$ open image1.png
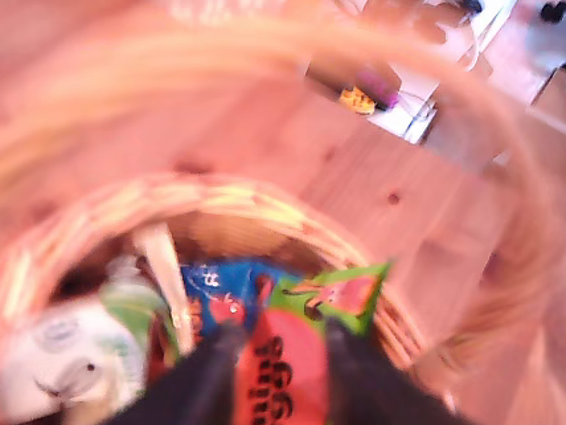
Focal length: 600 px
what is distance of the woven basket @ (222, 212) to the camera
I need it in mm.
275
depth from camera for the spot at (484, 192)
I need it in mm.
483
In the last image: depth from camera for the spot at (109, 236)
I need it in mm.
253
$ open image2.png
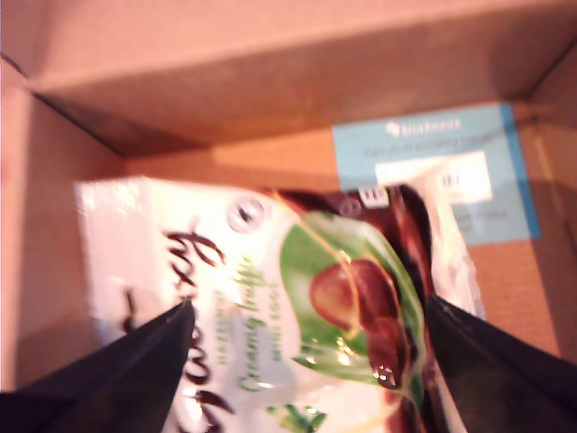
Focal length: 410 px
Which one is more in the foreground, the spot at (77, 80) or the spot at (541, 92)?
spot at (77, 80)
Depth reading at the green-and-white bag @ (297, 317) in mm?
140
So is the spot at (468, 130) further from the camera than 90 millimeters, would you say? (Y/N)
Y.
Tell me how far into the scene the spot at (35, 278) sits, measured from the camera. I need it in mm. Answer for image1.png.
226
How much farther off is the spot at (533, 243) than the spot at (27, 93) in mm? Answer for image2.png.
37
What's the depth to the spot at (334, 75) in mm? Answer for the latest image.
147
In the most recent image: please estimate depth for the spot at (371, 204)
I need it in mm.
151
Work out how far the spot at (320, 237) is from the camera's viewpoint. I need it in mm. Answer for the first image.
274
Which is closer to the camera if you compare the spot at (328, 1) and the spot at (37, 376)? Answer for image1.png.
spot at (37, 376)
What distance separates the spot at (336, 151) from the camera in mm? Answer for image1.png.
480
